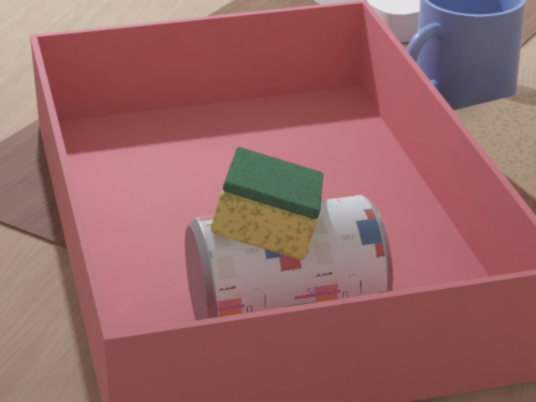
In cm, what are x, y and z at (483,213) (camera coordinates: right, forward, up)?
(13.6, 86.2, -0.8)

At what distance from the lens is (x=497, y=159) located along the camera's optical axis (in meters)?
0.938

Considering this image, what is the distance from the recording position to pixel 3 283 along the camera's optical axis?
0.871 m

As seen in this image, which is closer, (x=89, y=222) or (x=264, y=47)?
(x=89, y=222)

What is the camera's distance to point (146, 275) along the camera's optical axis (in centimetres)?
86.9

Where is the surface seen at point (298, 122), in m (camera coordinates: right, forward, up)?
(0.023, 1.042, 0.060)

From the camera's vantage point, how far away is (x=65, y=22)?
1.214 m

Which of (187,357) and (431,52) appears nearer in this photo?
(187,357)

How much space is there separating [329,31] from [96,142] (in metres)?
0.202

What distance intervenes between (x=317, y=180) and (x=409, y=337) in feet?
0.415

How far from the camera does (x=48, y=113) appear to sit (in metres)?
0.902

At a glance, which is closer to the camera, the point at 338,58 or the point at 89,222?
the point at 89,222

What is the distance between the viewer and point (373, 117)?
104.8 cm

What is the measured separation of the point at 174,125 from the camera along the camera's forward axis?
1039 mm

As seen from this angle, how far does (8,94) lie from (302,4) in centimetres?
29.5

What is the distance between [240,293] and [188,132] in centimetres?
28.5

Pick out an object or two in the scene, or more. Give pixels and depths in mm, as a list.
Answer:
- sponge (269, 203): 763 mm

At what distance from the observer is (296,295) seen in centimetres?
77.5
